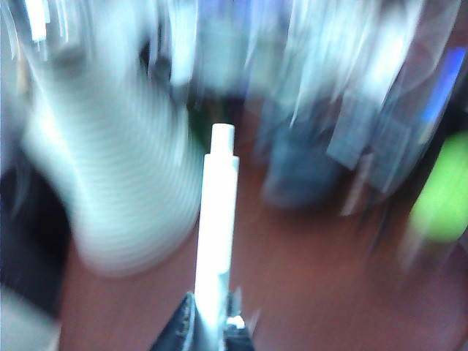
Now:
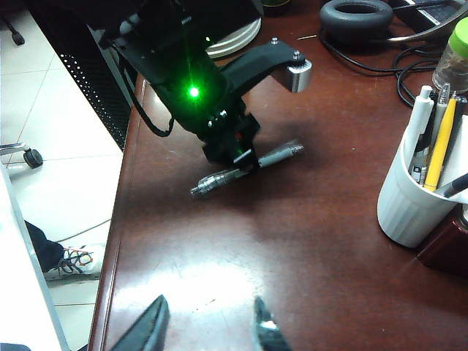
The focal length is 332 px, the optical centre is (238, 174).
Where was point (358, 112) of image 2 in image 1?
[327, 313]
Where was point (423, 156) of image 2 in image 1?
out of view
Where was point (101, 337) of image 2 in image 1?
out of view
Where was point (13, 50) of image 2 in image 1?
out of view
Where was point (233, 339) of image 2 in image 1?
out of view
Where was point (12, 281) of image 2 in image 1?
out of view
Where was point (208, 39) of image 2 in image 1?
moved
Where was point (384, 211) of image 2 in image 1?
out of view
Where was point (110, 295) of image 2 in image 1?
out of view
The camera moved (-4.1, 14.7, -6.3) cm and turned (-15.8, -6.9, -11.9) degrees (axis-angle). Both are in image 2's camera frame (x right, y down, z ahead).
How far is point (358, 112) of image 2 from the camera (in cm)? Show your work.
Same point in image 1: (327, 313)
Lens distortion: small
Corrected for the turn = (327, 313) rotated by (15.8, 6.9, 11.9) degrees = (342, 236)
Parallax in y = 236 − 112 = 124 px
Pixels from centre = 236 − 174 = 62 px
Depth = (focal length × move down − pixels from centre × move ahead) / parallax = (332 × 14.7 − 62 × (-6.3)) / 124 = (4880.4 − (-390.6)) / 124 = 5271 / 124 = 42.5 cm
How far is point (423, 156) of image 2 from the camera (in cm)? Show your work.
Same point in image 1: out of view, so can't triangulate
Depth by eye ≈ 28.3 cm
